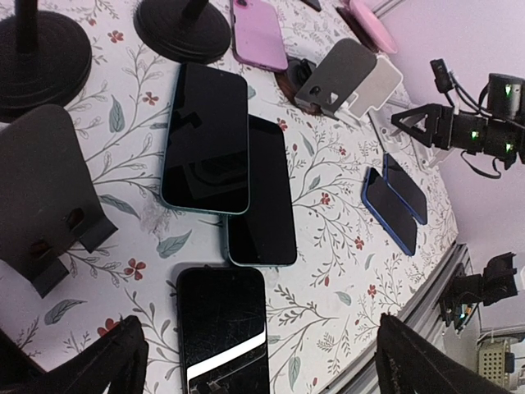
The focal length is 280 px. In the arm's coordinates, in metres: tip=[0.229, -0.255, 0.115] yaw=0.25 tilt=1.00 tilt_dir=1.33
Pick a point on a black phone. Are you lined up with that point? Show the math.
Black phone: at (221, 301)
Where the gripper would land if it went straight down: (169, 315)
Gap right in the picture ≈ 0.036 m
Gap up in the picture ≈ 0.012 m
Picture right, in the arm's axes = (cos(yaw), sin(yaw)) = (cos(0.25), sin(0.25)) = (0.969, 0.247)
Picture up, in the arm's axes = (-sin(yaw), cos(yaw)) = (-0.247, 0.969)
Move = gap right × picture right + gap up × picture up = 0.036 × (0.969, 0.247) + 0.012 × (-0.247, 0.969) = (0.032, 0.021) m
Goal = tip + move = (0.229, -0.255) + (0.032, 0.021) = (0.261, -0.234) m
Distance to move = √(0.032² + 0.021²) = 0.038 m
Lined up (within 0.02 m)? 0.038 ≥ 0.02, so no
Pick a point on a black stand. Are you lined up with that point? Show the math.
Black stand: at (186, 30)
Where the gripper would land if it went straight down: (169, 315)
Gap right in the picture ≈ -0.027 m, after correcting for the viewing angle (in raw pixels, the point is right of the landing spot)
Gap up in the picture ≈ 0.257 m
Picture right, in the arm's axes = (cos(yaw), sin(yaw)) = (cos(0.25), sin(0.25)) = (0.969, 0.247)
Picture up, in the arm's axes = (-sin(yaw), cos(yaw)) = (-0.247, 0.969)
Move = gap right × picture right + gap up × picture up = -0.027 × (0.969, 0.247) + 0.257 × (-0.247, 0.969) = (-0.090, 0.242) m
Goal = tip + move = (0.229, -0.255) + (-0.090, 0.242) = (0.139, -0.013) m
Distance to move = √((-0.090)² + 0.242²) = 0.258 m
Lined up (within 0.02 m)? 0.258 ≥ 0.02, so no
